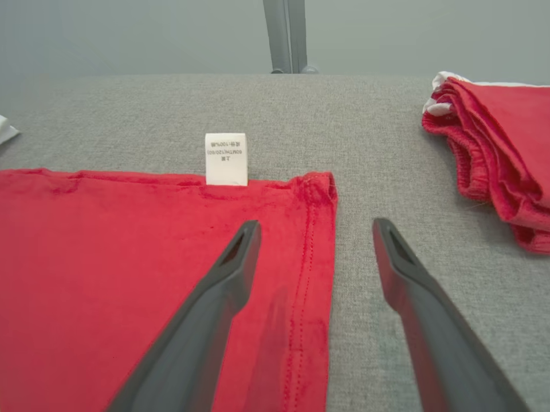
[INFO] range to pixel column 272, row 155: 0.212 m
[INFO] distance camera to the plain grey wall at column 112, row 35: 0.606 m
[INFO] point-to-point distance pixel column 240, row 129–the plain grey wall at column 112, row 35: 0.565 m
[INFO] d(pixel column 478, row 62, pixel column 467, row 158): 0.496 m
[INFO] which nearer pixel column 371, row 361 vs pixel column 467, row 158: pixel column 371, row 361
[INFO] pixel column 106, row 28 observed depth: 0.598 m
